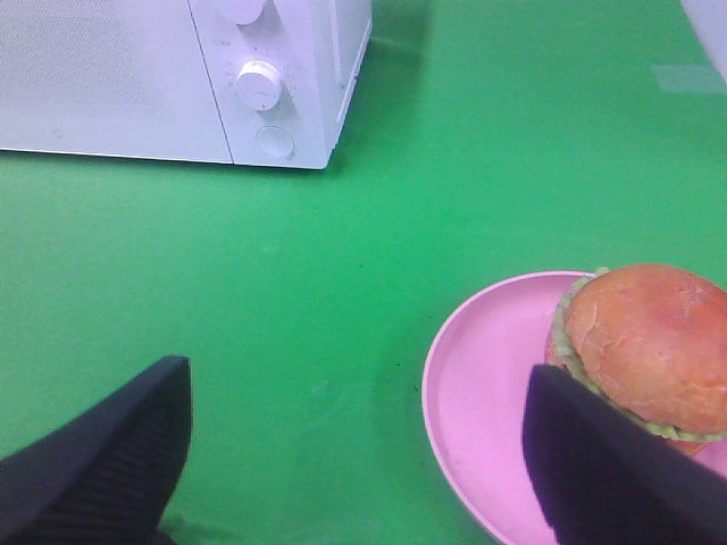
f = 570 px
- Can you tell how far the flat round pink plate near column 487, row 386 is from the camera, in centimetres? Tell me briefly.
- It's roughly 38 cm from the lens.
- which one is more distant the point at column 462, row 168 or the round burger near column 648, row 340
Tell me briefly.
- Looks like the point at column 462, row 168.
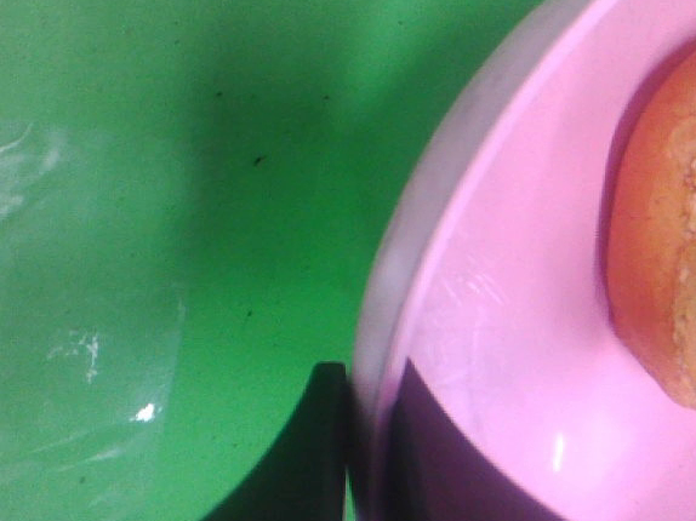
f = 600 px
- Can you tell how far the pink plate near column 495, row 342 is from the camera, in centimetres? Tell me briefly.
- It's roughly 14 cm from the lens.
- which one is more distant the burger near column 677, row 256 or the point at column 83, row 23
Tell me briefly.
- Looks like the point at column 83, row 23.
